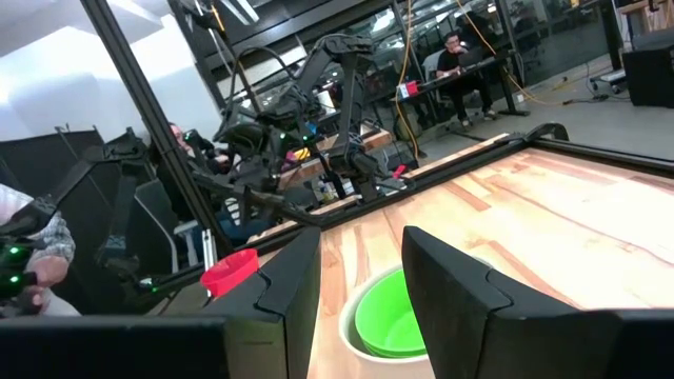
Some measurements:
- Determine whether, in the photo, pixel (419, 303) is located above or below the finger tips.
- In the photo, pixel (419, 303) is below the finger tips.
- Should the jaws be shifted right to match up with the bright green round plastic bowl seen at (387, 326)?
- Yes.
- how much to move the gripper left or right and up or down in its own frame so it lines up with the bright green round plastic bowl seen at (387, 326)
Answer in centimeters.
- Move the gripper 3.9 centimeters to the right and 18.9 centimeters down.
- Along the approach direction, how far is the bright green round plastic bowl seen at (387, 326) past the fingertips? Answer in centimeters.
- Roughly 17.0 centimeters ahead of the tips.
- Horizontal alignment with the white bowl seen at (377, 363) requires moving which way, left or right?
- Hmm, right.
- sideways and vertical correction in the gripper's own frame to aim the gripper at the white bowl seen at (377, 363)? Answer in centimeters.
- The sideways and vertical offset from the gripper's axis to the white bowl seen at (377, 363) is 2.2 centimeters to the right and 16.4 centimeters down.
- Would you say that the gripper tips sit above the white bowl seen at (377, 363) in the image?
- Yes.
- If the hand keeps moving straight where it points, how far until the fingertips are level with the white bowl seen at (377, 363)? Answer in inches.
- Approximately 4.1 inches.
